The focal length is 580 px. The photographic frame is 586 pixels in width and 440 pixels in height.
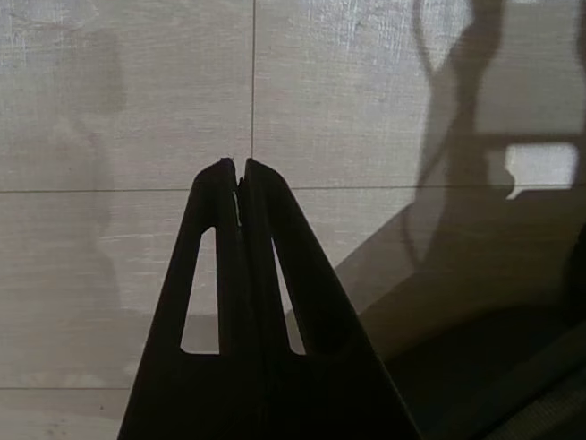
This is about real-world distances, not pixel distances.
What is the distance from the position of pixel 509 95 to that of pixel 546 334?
19.6 centimetres

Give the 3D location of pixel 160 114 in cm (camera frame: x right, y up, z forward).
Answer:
(-10.2, 8.2, 43.6)

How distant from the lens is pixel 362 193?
0.49 meters

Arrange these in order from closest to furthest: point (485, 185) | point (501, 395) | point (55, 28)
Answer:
point (501, 395) → point (55, 28) → point (485, 185)

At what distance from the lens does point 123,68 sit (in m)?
0.42

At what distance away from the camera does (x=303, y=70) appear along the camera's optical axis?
0.44 m

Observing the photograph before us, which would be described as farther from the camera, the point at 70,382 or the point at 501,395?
the point at 70,382

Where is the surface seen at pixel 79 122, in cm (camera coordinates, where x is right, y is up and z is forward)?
(-16.5, 7.6, 42.9)

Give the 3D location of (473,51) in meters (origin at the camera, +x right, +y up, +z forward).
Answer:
(0.131, 0.125, 0.454)

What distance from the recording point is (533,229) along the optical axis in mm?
521

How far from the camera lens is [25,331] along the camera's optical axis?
1.614 ft

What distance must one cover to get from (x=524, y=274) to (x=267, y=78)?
0.28 metres

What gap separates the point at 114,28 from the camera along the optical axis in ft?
1.33

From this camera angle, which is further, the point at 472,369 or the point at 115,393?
the point at 115,393

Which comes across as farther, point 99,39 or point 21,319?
point 21,319

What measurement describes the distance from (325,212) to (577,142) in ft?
0.66

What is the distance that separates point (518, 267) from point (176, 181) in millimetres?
298

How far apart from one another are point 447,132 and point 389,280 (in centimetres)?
13.3

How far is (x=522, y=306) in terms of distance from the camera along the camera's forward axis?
54.7cm

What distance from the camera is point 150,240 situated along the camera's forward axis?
475 millimetres

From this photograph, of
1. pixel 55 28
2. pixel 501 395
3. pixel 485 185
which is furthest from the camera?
pixel 485 185

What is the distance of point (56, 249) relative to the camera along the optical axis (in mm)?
466

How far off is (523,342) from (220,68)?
12.76 inches
